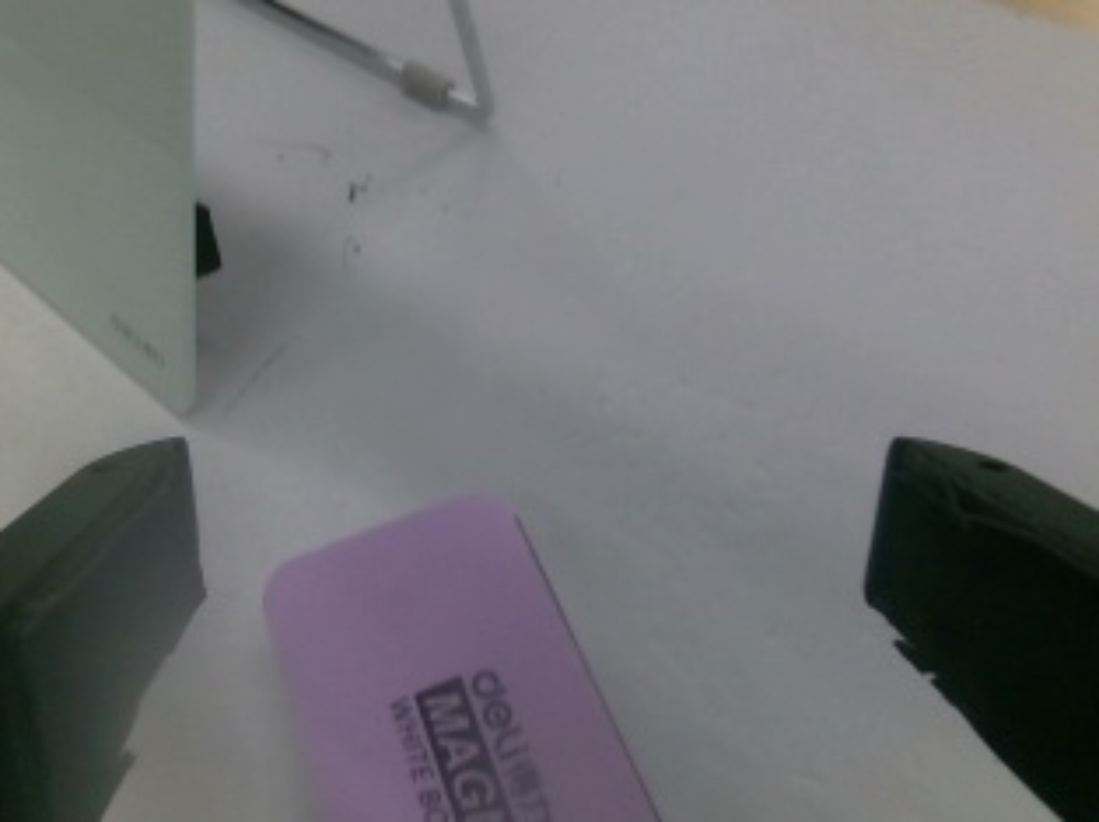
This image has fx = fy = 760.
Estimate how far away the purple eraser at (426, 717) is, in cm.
12.8
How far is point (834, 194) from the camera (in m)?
0.231
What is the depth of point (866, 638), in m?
0.160
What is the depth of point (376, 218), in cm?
23.2
